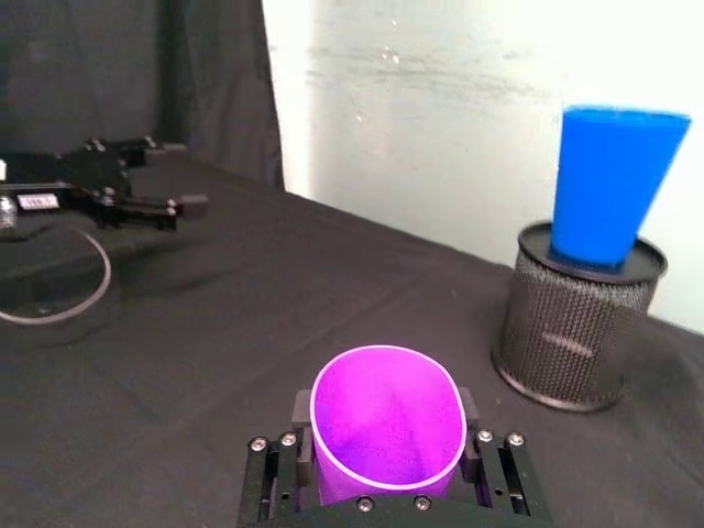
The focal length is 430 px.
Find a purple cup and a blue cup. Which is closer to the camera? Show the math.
Purple cup: at (387, 411), depth: about 16.8 cm
Blue cup: at (617, 153), depth: about 22.0 cm
Depths: 16.8 < 22.0
Answer: purple cup
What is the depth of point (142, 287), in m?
0.406
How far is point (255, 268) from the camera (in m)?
0.445
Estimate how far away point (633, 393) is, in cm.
29.2
